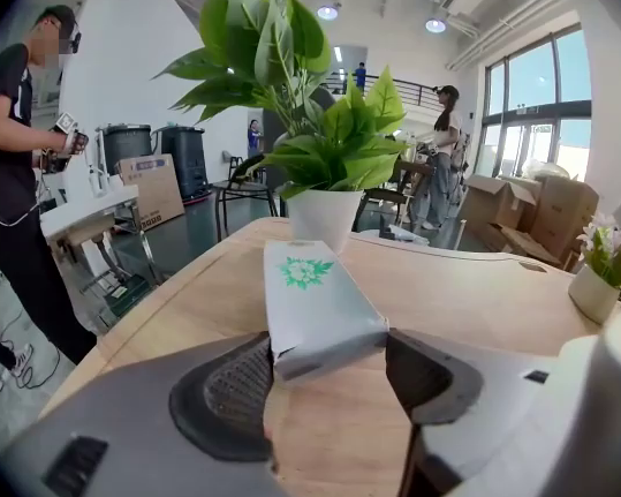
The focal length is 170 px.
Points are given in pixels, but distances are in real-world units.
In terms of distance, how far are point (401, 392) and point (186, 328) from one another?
16.7 cm

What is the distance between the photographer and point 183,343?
0.117 metres

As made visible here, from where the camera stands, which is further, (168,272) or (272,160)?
(168,272)

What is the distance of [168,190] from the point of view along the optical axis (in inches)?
59.79

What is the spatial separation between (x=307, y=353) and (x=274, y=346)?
17 millimetres

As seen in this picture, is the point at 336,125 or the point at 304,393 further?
the point at 336,125

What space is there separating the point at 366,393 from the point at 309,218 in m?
0.181

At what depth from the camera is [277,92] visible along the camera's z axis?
5.15 inches

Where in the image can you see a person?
(13, 177)

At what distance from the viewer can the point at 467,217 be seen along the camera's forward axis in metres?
1.974

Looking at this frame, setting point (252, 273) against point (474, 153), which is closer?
point (252, 273)

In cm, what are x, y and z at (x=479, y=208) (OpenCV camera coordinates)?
(224.5, -54.7, 168.6)

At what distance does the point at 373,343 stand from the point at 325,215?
0.147 m

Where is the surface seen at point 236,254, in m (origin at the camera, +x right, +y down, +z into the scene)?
(-0.105, 0.008, 0.241)

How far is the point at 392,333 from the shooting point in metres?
0.083

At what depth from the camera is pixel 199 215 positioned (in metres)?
1.832

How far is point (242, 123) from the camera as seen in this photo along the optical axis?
11.993ft

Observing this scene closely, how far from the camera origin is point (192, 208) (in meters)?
2.036
